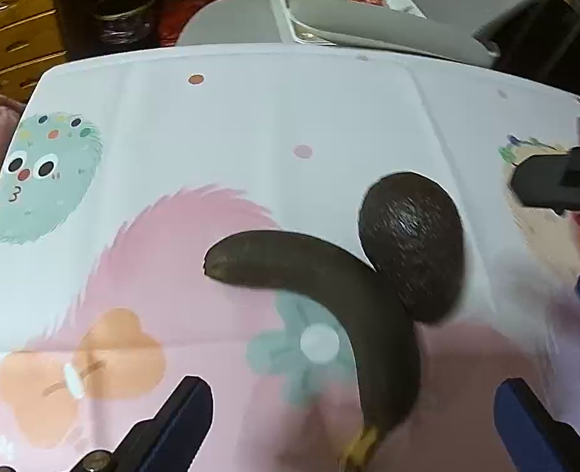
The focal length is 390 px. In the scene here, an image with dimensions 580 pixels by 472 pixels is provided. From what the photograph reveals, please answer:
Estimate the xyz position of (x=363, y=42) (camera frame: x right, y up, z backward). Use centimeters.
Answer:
(6.1, 18.3, -32.6)

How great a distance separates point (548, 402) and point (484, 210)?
144mm

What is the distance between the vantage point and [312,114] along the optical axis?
281mm

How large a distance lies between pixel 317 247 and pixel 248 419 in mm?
94

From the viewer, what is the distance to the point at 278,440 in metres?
0.17

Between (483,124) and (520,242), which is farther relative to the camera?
(483,124)

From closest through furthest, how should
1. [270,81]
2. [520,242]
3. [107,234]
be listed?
[107,234] → [520,242] → [270,81]

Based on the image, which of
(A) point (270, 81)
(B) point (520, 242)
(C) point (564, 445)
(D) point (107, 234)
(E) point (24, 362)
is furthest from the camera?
(A) point (270, 81)

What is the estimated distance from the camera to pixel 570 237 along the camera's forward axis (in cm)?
25.6

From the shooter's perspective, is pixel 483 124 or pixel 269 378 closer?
pixel 269 378

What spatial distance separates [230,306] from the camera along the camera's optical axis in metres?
0.20

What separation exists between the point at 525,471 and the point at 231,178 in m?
0.22

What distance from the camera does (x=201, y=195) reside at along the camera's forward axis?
0.779 feet

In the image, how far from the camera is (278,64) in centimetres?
30.8

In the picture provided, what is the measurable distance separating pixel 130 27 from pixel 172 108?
3.710 feet

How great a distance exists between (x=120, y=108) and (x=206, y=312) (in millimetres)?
179

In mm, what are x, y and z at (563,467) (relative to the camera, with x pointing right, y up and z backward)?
(58, -50, -57)

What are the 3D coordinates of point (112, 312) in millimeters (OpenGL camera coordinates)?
(-100, -39, -197)

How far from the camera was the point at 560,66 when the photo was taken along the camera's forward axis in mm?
562

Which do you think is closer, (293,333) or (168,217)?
(293,333)

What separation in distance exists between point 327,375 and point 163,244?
0.12 meters

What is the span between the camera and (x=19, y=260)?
0.20m

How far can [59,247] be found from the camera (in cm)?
21.2
